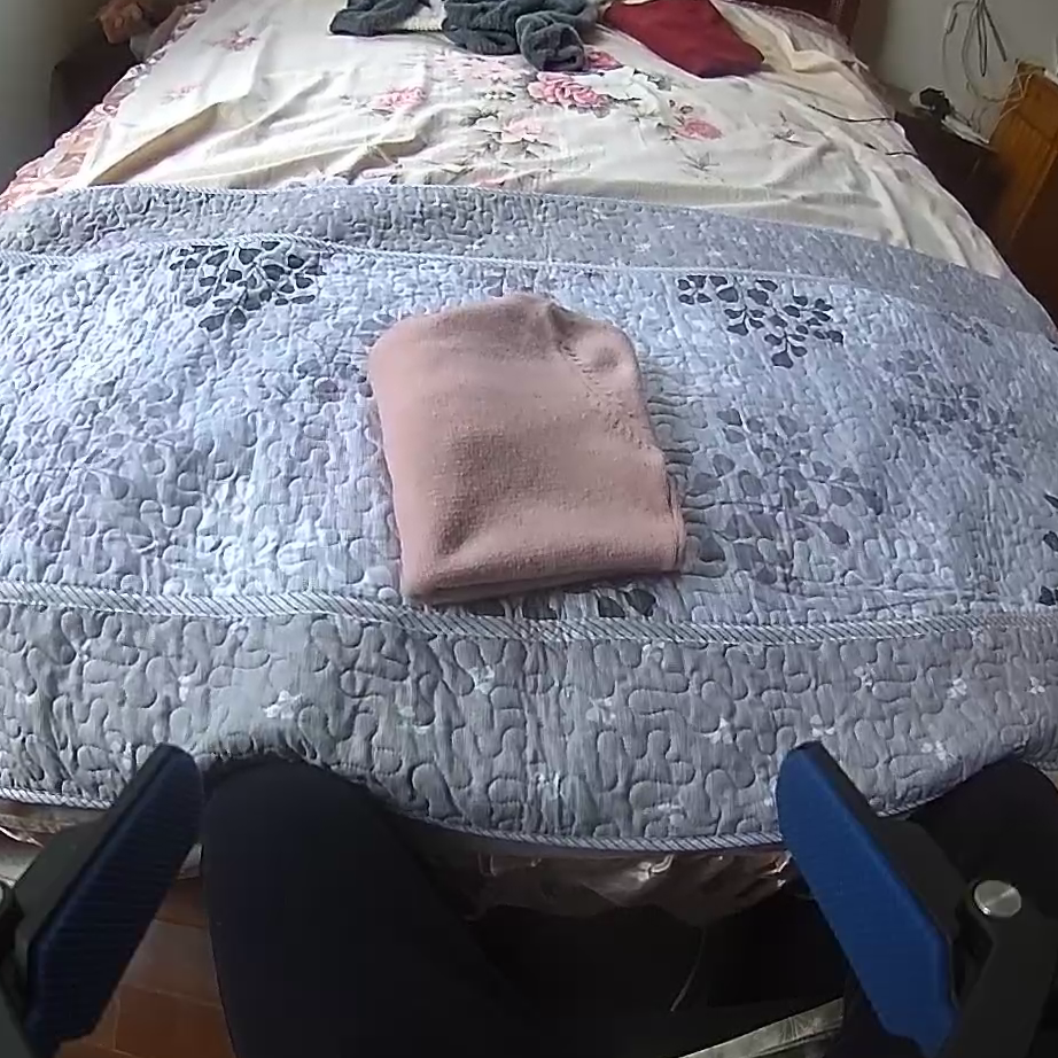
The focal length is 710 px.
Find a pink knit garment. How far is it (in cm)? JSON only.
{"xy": [520, 450], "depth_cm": 52.3}
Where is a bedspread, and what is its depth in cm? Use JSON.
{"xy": [80, 523], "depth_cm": 49.4}
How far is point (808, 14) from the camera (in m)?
1.416
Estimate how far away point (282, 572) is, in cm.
49.5
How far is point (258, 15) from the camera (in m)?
1.226
